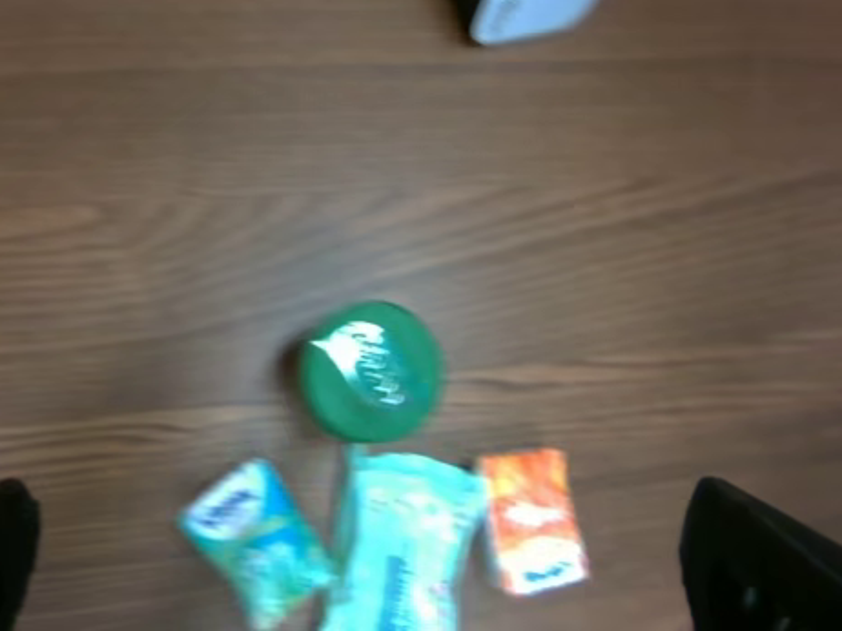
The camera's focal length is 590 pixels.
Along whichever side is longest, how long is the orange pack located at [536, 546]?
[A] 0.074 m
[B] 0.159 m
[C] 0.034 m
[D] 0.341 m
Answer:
[A] 0.074 m
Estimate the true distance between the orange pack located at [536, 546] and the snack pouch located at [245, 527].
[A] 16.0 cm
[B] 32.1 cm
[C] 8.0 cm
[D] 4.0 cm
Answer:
[A] 16.0 cm
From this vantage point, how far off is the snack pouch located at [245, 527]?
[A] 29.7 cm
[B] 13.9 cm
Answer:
[A] 29.7 cm
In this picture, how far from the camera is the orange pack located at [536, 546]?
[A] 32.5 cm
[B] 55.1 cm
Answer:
[A] 32.5 cm
